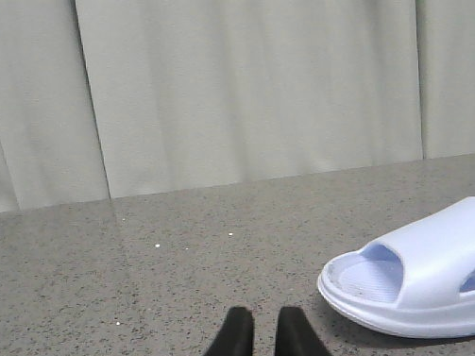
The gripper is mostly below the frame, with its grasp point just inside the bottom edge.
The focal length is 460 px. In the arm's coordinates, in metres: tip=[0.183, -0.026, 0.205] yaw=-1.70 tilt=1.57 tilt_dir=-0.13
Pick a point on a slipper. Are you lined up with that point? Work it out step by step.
Slipper: at (469, 269)
Where the gripper would land if it went straight down: below the image
Offset right in the image ≈ 0.112 m
Offset up in the image ≈ 0.139 m
Image right, in the arm's axes = (cos(yaw), sin(yaw)) = (cos(-1.70), sin(-1.70)) = (-0.129, -0.992)
Image up, in the arm's axes = (-sin(yaw), cos(yaw)) = (0.992, -0.129)
Move = offset right × image right + offset up × image up = 0.112 × (-0.129, -0.992) + 0.139 × (0.992, -0.129) = (0.123, -0.129) m
Target = tip + move = (0.183, -0.026) + (0.123, -0.129) = (0.306, -0.155) m
Length of the move = √(0.123² + (-0.129)²) = 0.178 m
Lined up (within 0.02 m)? 0.178 ≥ 0.02, so no
